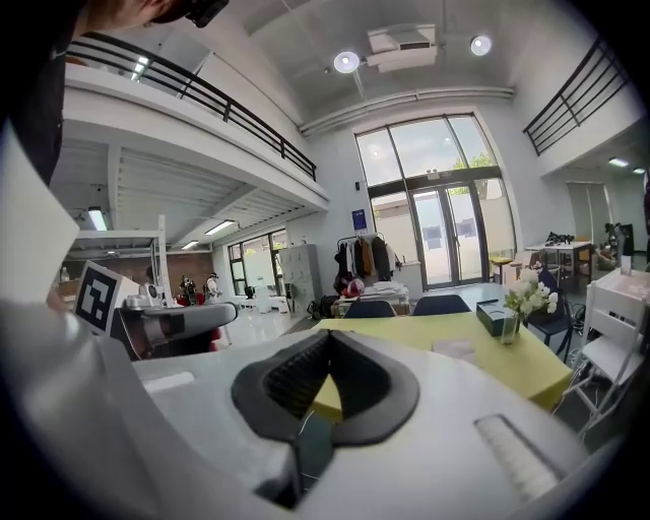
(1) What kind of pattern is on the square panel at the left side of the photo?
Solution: It has a blocky black-and-white pattern like a printed square marker code.
(2) What's the straight distance from the spot @ <454, 350> over to the spot at pixel <409, 148>? No need to be exact. Tell me briefly.
Solution: Just about 15 feet.
(3) Say whether the spot at pixel <416, 173> is located less than 4.9 feet from the camera that shot this.
Solution: no
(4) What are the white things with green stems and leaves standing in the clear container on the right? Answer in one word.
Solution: Flowers
(5) Please report the distance between the lens and the spot at pixel <367, 136>. No need to be exact. Tell me briefly.
Solution: Its depth is about 12 feet.
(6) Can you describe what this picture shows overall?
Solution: A fisheye view past a gripper shows a bright, high-ceilinged room with a yellow-green table, chairs, a rack of clothes, tall glass doors and railed upper levels.
(7) How far does the camera sit from the spot at pixel <263, 216>? No need to be exact. Tell me briefly.
Solution: 13 feet from the camera.
